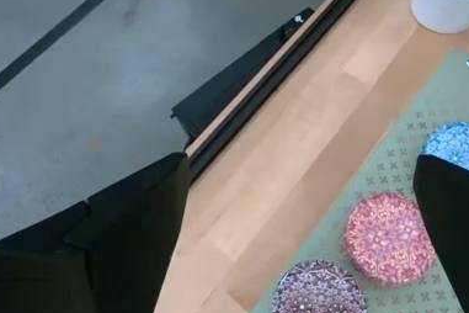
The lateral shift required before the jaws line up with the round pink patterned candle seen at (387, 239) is 77 mm right.
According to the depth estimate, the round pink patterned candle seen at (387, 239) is 280 mm from the camera.
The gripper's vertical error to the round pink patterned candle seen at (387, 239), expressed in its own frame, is 132 mm down.
